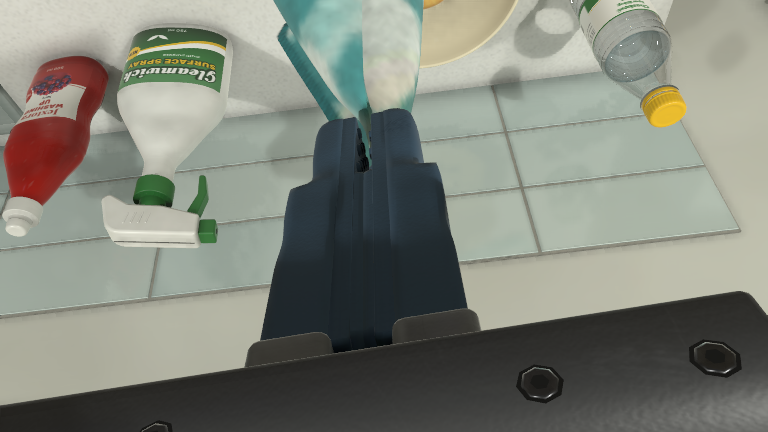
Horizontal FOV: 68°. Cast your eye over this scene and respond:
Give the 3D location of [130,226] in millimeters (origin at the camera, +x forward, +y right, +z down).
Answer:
(477, -211, 9)

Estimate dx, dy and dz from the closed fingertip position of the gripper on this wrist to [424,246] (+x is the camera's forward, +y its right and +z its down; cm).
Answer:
(-5.6, 0.9, 2.0)

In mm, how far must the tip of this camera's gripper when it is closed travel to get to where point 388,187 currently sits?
40

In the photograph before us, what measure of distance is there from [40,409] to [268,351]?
29 millimetres

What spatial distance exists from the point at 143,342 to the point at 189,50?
0.298m

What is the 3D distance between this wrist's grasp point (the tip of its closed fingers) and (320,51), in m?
0.038

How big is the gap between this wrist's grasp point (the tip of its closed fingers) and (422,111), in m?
0.569

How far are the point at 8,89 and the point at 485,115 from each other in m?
0.565

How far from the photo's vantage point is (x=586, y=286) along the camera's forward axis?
0.554 meters

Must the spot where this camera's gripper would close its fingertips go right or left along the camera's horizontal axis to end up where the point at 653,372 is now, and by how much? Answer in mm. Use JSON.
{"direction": "right", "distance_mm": 30}

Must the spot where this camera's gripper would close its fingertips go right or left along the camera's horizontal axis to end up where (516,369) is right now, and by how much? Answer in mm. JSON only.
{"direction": "right", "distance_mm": 17}

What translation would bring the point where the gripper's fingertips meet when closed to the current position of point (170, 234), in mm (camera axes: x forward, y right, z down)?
(325, -176, 30)

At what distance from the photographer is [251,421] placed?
0.209ft

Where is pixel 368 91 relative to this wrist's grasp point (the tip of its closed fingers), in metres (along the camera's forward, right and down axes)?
(0.018, -0.002, -0.022)

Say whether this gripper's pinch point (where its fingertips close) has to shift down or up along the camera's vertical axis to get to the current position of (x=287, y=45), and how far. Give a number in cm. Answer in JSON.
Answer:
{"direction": "up", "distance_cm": 6.6}

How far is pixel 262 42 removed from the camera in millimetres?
650

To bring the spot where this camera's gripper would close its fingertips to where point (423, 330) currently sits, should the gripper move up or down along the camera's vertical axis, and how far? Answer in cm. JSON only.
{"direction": "down", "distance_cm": 3.1}

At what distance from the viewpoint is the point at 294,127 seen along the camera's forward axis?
2.336 feet

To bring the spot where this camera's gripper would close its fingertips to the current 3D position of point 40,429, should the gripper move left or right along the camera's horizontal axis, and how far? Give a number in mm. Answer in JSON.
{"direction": "left", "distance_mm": 39}

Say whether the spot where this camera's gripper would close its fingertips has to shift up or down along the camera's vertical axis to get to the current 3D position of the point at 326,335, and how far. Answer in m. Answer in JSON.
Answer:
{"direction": "down", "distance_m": 0.032}
